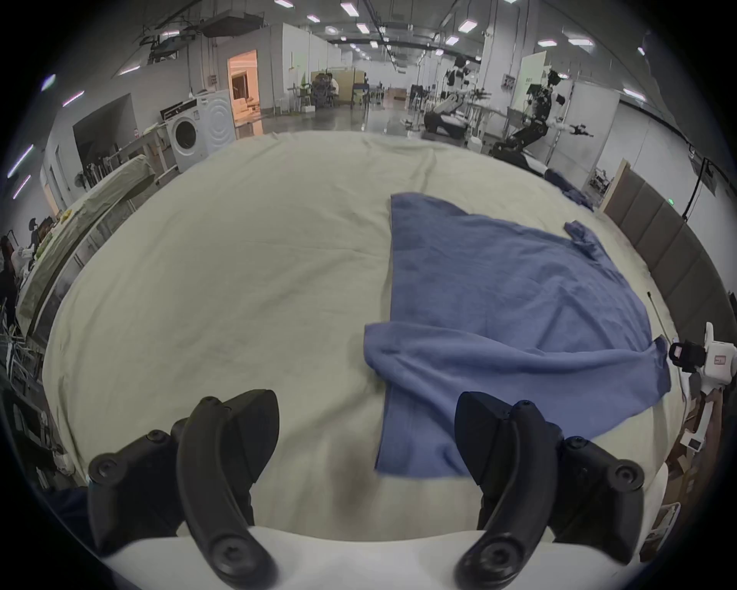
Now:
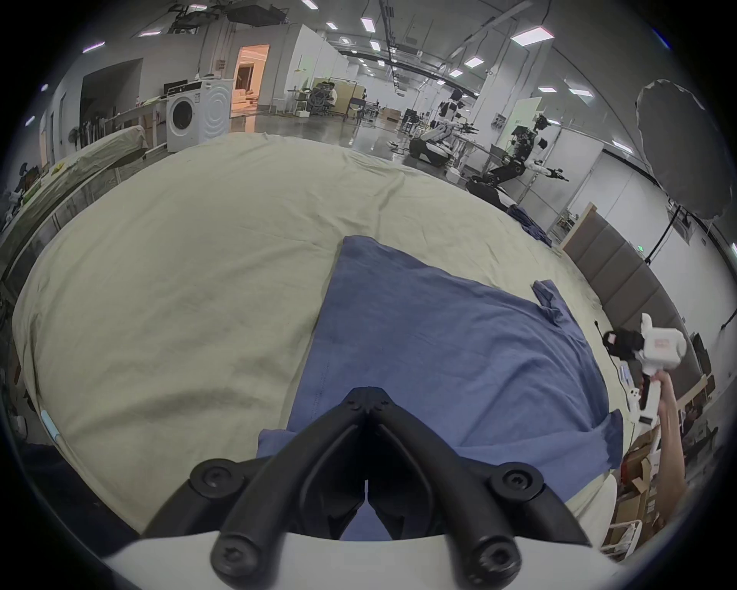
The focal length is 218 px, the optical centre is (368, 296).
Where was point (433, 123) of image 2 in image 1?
[443, 94]
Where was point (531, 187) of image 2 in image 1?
[556, 147]
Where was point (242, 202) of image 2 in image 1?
[262, 212]
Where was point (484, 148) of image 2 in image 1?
[500, 111]
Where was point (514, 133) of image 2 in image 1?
[528, 92]
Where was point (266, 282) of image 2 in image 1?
[308, 312]
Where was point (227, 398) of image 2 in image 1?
[285, 468]
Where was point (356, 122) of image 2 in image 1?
[364, 107]
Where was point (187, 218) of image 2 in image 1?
[202, 243]
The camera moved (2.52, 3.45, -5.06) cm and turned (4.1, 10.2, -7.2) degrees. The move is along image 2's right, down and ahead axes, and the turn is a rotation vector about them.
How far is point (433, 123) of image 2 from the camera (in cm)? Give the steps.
Same point in image 1: (443, 94)
Lens distortion: too large to triangulate
Depth: about 299.3 cm
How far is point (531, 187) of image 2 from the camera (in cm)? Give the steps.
Same point in image 1: (556, 147)
Lens distortion: too large to triangulate
Depth: about 251.5 cm
